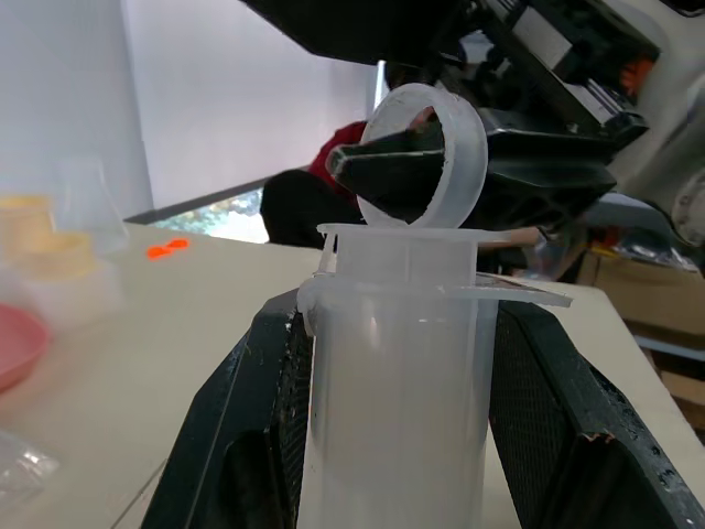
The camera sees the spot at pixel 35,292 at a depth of 416 millimetres.
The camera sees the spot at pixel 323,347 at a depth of 90 millimetres.
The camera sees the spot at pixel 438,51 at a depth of 129 millimetres.
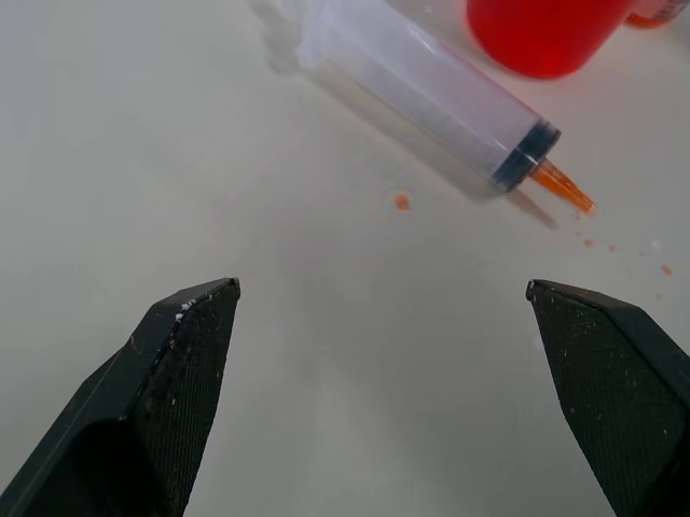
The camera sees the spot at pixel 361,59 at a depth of 203 millimetres.
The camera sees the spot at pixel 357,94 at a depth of 202 millimetres.
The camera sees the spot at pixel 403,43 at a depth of 200 millimetres.
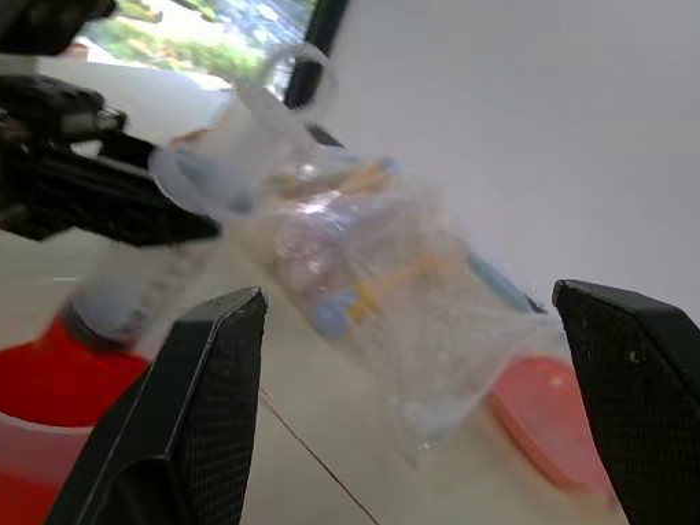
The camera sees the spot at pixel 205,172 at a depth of 190 millimetres.
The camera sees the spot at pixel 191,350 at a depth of 72 millimetres.
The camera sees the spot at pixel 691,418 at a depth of 62 millimetres.
